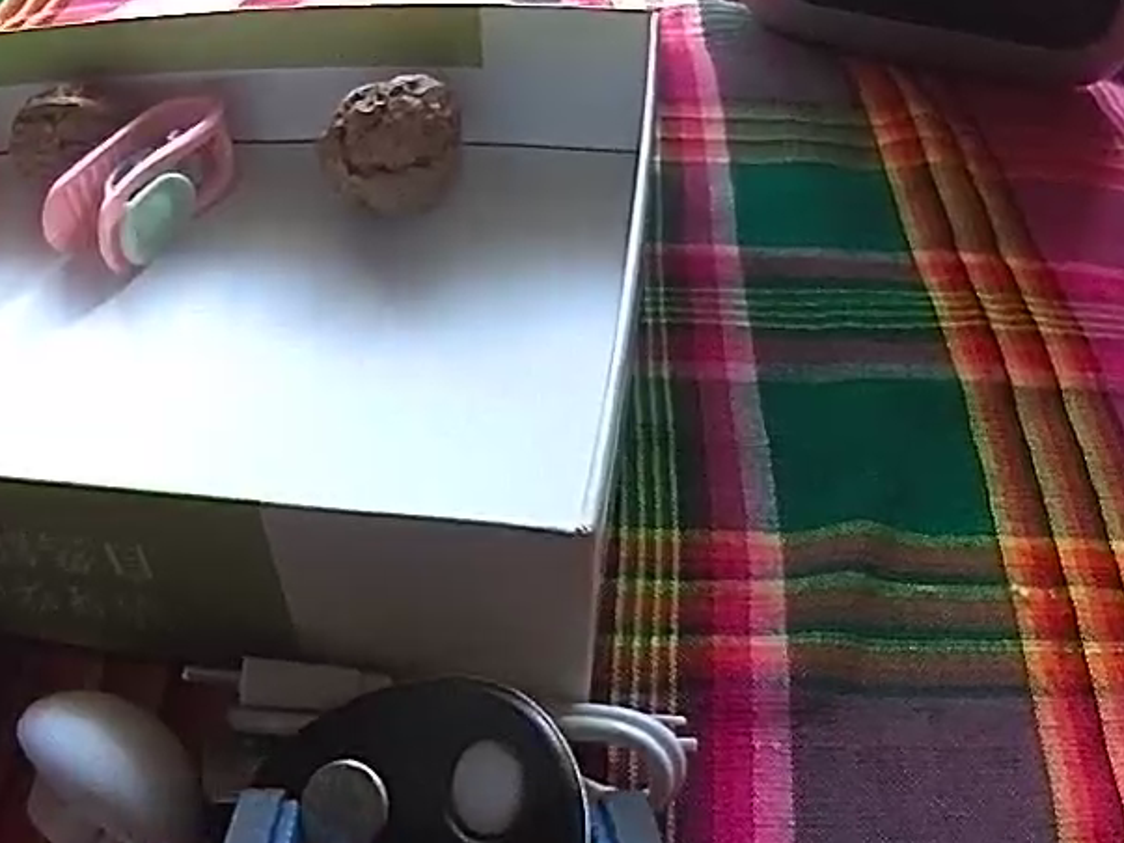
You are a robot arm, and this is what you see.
(1) Which border of the frame, right or left, lies nearest the box located at x=340, y=435?
(a) left
(b) right
Solution: (a)
(2) Going by the picture, should the box located at x=340, y=435 be shifted left or right to make it more off-centre?
(a) right
(b) left
Solution: (b)
